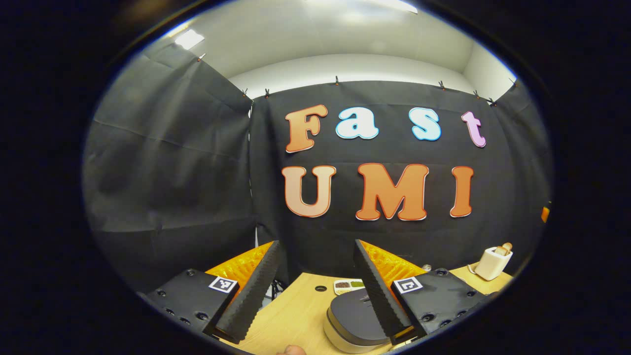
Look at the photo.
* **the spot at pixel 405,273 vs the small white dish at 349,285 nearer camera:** spot at pixel 405,273
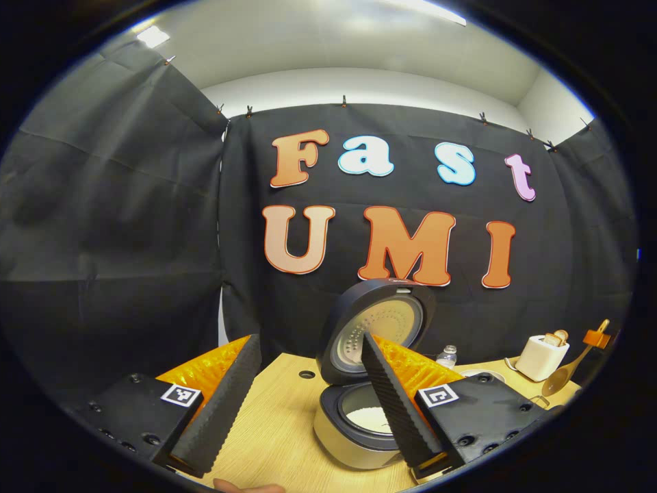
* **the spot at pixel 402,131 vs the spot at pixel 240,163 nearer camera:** spot at pixel 402,131
